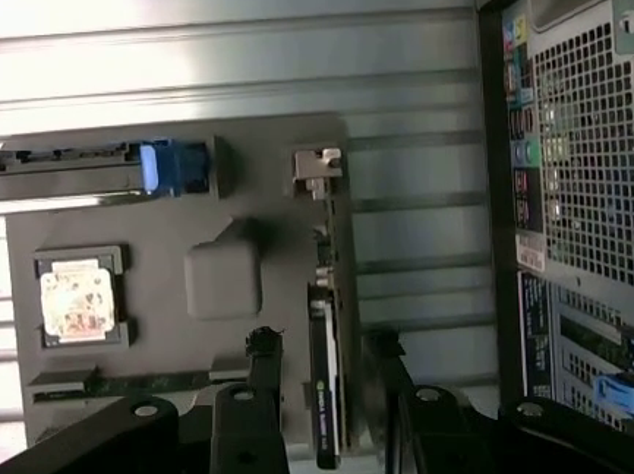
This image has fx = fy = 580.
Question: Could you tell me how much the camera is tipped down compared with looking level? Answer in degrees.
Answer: 83°

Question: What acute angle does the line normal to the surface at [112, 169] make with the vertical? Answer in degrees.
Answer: 1°

